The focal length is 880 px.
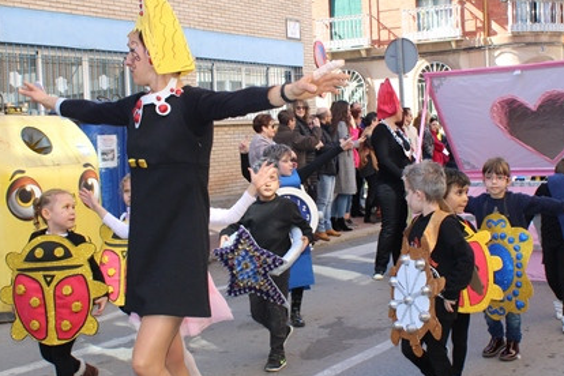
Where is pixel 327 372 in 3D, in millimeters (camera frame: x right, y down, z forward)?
(303, 1228, 5802)

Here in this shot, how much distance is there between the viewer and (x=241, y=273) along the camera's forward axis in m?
5.72

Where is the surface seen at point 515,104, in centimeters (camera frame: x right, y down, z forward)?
(243, -87, 912)

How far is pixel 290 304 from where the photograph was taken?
24.6 ft

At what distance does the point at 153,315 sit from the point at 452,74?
6401 mm

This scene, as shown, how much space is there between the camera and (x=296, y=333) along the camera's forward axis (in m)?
6.99

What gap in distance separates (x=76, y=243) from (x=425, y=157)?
35.9 ft

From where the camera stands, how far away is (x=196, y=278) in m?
3.68

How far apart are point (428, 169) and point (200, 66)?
11509mm

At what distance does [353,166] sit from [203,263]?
31.7 ft

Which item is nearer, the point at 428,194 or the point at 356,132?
the point at 428,194

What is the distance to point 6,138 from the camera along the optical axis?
8016mm

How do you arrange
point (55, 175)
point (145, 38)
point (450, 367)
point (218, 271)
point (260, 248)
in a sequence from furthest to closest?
point (218, 271) > point (55, 175) > point (260, 248) > point (450, 367) > point (145, 38)

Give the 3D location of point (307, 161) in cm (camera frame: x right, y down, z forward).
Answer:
(34, -36, 1199)

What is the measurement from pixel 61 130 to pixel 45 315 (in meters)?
4.15

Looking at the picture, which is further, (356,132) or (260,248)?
(356,132)

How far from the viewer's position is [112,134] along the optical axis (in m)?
11.0

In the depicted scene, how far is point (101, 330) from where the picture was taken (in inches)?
292

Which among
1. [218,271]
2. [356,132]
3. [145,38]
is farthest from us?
[356,132]

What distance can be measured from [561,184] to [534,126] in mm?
2244

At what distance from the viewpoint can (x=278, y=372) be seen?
5852mm

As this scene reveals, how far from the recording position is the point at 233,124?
53.7 feet

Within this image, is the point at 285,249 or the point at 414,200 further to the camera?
the point at 285,249
